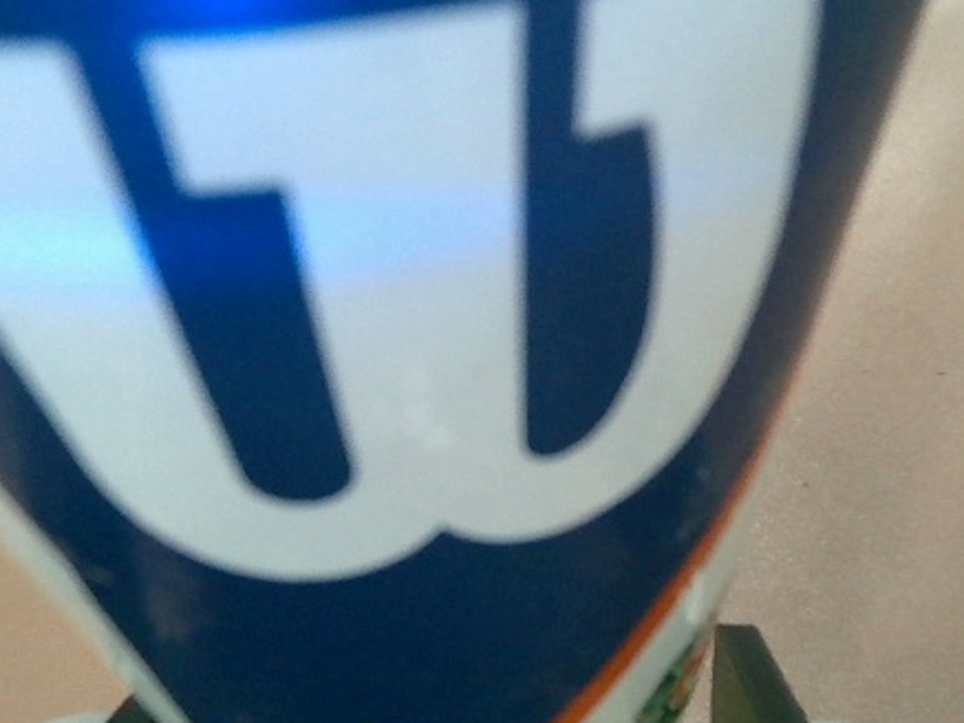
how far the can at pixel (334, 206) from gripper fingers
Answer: The distance separating the can at pixel (334, 206) from the fingertips is 5.1 in.
